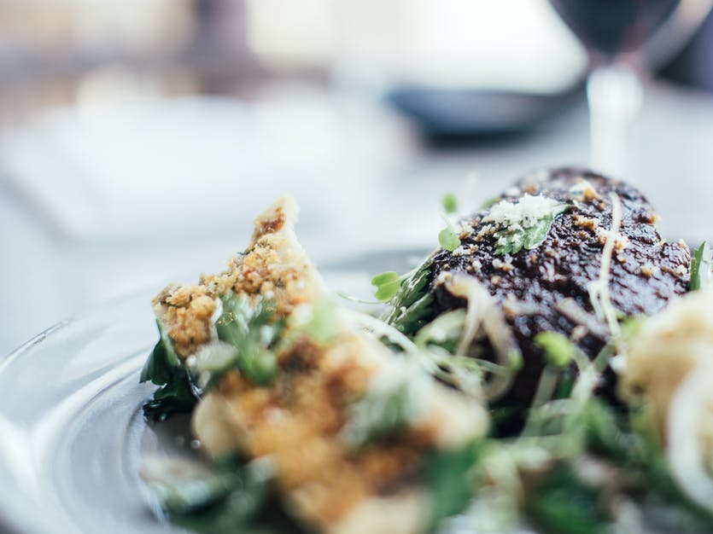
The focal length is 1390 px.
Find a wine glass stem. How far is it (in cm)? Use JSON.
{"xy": [613, 115], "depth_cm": 64.1}
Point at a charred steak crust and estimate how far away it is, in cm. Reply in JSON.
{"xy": [567, 265], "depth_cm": 38.3}
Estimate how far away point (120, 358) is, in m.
0.388
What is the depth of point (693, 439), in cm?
32.6
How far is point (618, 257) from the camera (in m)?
0.386
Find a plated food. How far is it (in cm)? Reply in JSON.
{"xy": [505, 384], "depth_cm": 36.1}
